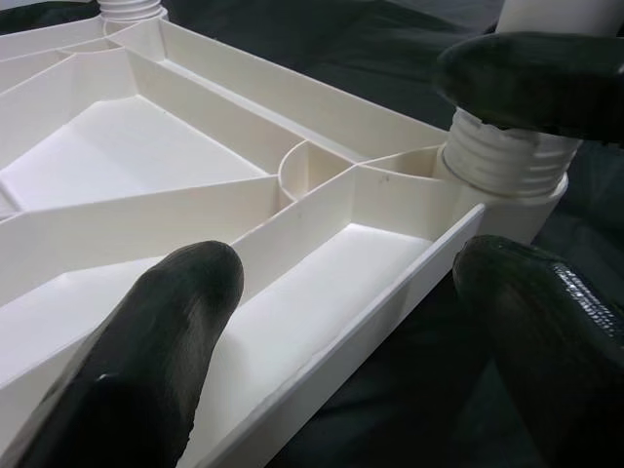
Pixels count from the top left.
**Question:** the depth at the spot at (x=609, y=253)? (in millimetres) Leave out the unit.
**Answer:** 171

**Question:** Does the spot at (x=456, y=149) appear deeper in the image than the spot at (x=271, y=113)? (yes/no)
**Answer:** no

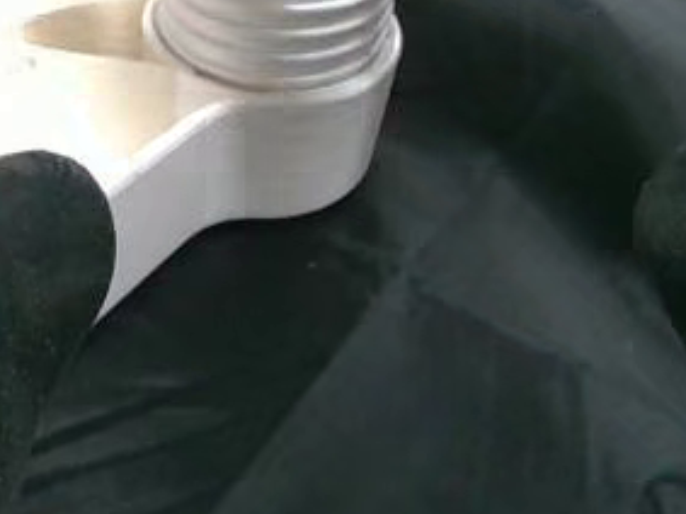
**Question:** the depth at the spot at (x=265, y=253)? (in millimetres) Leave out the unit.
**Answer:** 200

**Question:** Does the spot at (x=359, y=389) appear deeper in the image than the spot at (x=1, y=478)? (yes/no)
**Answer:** yes

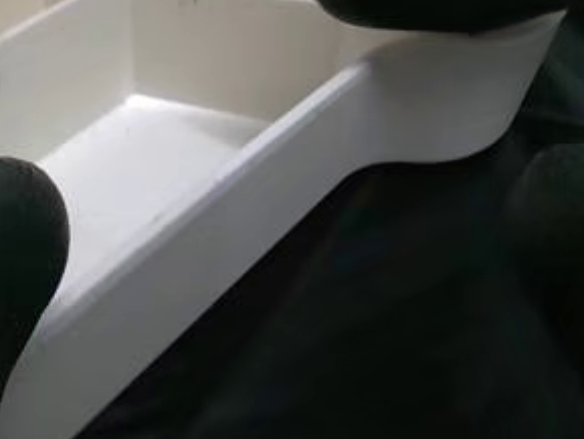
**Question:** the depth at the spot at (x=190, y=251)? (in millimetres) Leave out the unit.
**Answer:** 112

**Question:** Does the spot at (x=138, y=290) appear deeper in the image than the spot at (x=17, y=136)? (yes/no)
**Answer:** no

